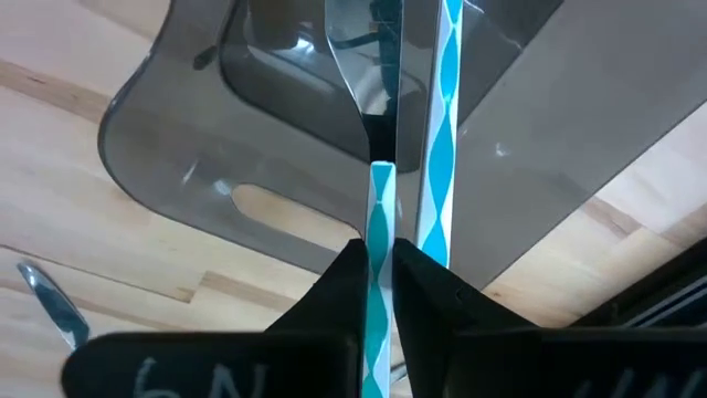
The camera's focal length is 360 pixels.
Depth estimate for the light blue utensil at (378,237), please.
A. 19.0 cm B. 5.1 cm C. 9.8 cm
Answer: C. 9.8 cm
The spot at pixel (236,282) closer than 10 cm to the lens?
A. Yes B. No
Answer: B. No
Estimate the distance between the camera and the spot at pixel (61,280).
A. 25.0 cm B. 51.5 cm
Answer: A. 25.0 cm
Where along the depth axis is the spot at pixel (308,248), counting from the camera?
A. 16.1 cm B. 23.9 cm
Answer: B. 23.9 cm
